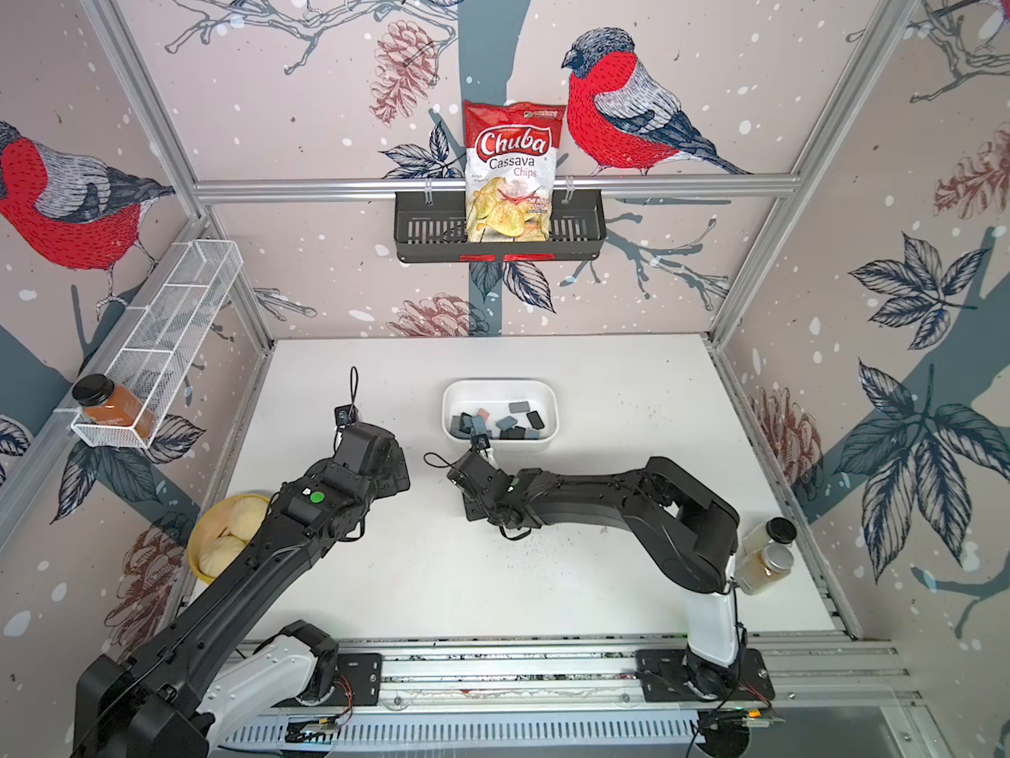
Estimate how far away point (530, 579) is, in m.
0.853
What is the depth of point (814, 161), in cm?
89.1
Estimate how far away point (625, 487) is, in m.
0.551
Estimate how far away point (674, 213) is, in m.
1.048
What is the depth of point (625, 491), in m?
0.548
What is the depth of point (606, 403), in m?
1.084
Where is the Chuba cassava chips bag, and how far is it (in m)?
(510, 188), 0.867 m
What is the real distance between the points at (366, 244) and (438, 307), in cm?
23.7
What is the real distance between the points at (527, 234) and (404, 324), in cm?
47.6
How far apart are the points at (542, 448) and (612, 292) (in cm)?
46.6
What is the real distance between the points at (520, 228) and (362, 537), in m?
0.599
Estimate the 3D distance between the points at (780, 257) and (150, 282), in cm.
125.3
